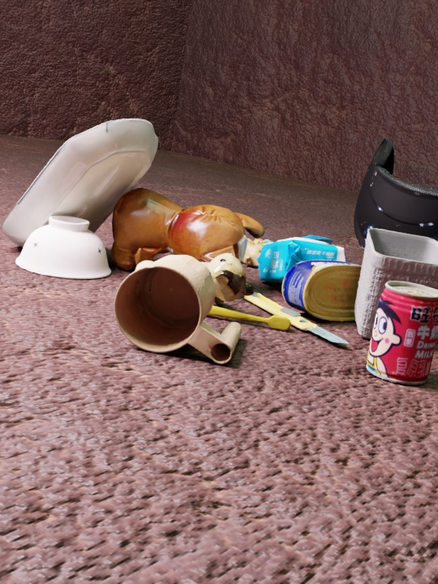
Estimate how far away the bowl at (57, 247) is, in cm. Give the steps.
Opposite edges: (15, 262), (110, 269)
True span across the line of sight ≈ 12.4 cm
Apparent span = √((110 − 15)² + (269 − 262)²) = 95 px
Focal length ≈ 740 px
Distance from the camera = focal length × true span / apparent span = 740 × 12.4 / 95 = 96.6 cm
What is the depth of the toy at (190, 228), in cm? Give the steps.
Opposite edges: (112, 242), (262, 226)
True span across the line of sight ≈ 20.5 cm
Apparent span = √((262 − 112)² + (242 − 226)²) = 151 px
Distance from the camera = focal length × true span / apparent span = 740 × 20.5 / 151 = 100.5 cm
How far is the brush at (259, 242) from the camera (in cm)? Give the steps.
Opposite edges: (245, 247), (329, 243)
True span across the line of sight ≈ 14.7 cm
Apparent span = √((329 − 245)² + (247 − 243)²) = 84 px
Distance from the camera = focal length × true span / apparent span = 740 × 14.7 / 84 = 129.5 cm
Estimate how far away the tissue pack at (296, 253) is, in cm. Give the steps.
Opposite edges: (259, 275), (342, 247)
True span across the line of sight ≈ 12.6 cm
Apparent span = √((342 − 259)² + (275 − 247)²) = 88 px
Distance from the camera = focal length × true span / apparent span = 740 × 12.6 / 88 = 106.0 cm
